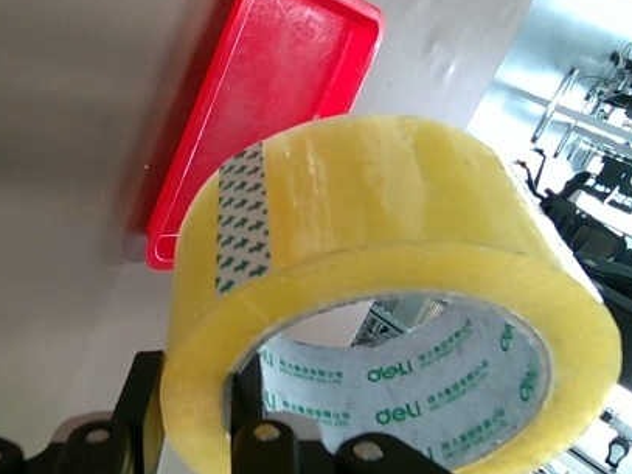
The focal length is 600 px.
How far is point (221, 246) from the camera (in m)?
0.14
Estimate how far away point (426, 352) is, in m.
0.19
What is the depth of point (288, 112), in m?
0.73
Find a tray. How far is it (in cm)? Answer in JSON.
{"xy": [295, 52], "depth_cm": 68.0}
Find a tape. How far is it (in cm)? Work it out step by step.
Pixel: (347, 210)
Edges: (172, 299), (601, 305)
Apparent size = √((601 − 172)² + (305 − 299)²) = 429 px
Actual size ≈ 9.3 cm
Depth = focal length × actual size / apparent size = 600 × 9.3 / 429 = 13.0 cm
